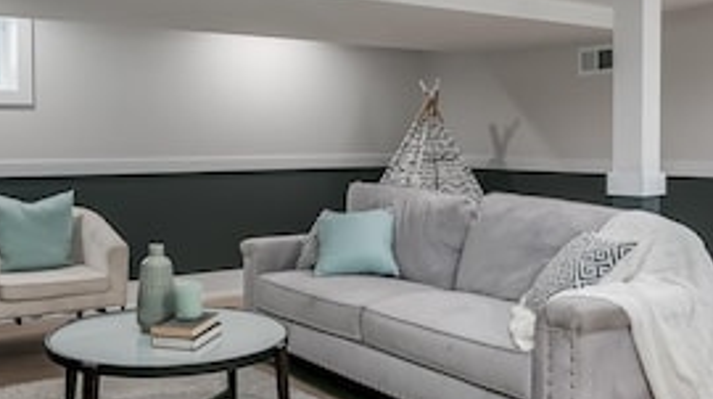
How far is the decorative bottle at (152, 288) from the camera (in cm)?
319.5
